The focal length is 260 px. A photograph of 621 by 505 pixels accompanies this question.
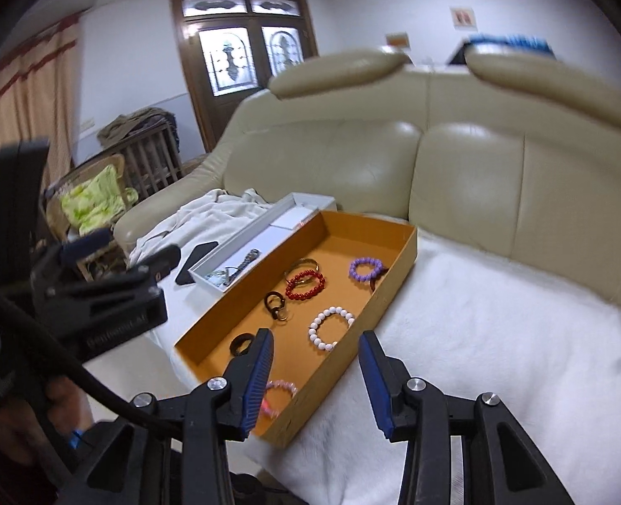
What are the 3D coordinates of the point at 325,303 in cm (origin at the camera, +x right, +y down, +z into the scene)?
(2.3, 7.7, 38.1)

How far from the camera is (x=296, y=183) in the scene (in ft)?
2.295

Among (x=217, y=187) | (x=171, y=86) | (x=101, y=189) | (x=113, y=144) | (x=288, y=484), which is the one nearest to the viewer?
(x=288, y=484)

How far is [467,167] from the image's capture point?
0.428 meters

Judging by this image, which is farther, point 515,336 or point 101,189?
point 101,189

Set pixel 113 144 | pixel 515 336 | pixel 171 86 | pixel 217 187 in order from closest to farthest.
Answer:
pixel 515 336 → pixel 217 187 → pixel 113 144 → pixel 171 86

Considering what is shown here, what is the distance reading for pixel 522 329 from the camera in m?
0.258

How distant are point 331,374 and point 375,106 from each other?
0.694 m

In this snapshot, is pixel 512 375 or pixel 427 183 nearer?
pixel 512 375

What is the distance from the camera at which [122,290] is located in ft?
0.368

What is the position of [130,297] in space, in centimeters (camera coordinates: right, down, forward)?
(-9.3, 2.1, 10.7)

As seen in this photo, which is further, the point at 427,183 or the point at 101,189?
the point at 101,189

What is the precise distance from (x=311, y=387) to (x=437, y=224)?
15.92 inches

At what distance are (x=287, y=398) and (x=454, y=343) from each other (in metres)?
0.222

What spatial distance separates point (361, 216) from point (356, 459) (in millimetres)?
379

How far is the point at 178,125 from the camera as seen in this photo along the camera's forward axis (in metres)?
2.250

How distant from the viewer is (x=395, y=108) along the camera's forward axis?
608 mm

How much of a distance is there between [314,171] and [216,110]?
8.621 ft

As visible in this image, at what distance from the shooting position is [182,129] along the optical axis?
2295 mm

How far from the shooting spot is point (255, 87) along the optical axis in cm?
281.5

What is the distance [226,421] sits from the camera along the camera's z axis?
6.6 centimetres

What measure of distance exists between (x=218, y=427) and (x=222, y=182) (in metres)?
1.015

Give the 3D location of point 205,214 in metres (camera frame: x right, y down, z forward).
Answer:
(-0.320, -0.119, 0.732)
